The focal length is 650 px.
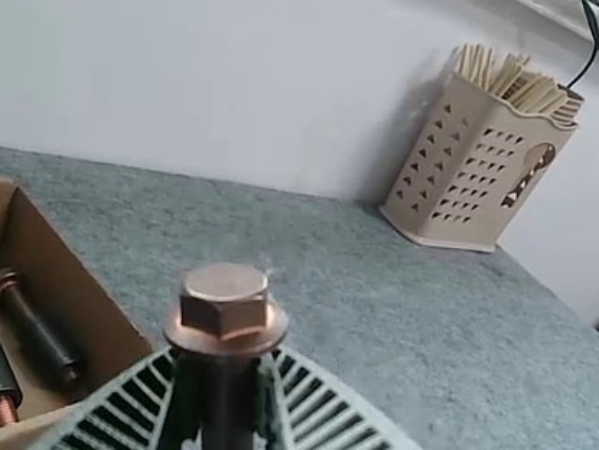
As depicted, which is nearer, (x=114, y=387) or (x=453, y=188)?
(x=114, y=387)

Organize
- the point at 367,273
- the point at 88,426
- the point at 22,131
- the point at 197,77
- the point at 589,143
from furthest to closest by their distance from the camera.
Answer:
the point at 589,143 > the point at 367,273 > the point at 197,77 > the point at 22,131 > the point at 88,426

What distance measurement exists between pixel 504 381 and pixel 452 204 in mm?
189

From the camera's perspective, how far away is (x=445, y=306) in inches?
22.19

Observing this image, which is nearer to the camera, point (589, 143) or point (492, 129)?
point (492, 129)

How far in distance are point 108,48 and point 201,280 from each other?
1.248ft

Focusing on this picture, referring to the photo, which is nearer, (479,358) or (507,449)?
(507,449)

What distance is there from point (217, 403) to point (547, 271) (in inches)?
33.39

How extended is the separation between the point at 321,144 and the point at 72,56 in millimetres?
239

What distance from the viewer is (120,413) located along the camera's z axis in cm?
10.1

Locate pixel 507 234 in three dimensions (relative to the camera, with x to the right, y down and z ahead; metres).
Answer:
(0.246, 0.012, 0.795)

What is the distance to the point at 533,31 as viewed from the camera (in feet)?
2.126

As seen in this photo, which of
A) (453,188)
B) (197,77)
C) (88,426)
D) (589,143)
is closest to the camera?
(88,426)

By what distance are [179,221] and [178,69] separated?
11.3 centimetres

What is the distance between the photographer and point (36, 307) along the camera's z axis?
311 millimetres

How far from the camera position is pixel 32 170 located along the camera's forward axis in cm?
44.8

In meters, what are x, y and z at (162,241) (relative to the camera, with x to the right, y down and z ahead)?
(-0.096, 0.012, 0.450)

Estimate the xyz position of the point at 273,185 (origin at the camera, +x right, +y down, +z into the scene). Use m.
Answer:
(-0.024, -0.037, 0.602)

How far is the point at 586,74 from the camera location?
693 mm

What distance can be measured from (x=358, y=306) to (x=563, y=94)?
11.20 inches

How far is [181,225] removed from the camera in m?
0.482

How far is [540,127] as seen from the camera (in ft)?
2.018

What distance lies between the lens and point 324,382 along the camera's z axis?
0.109 meters
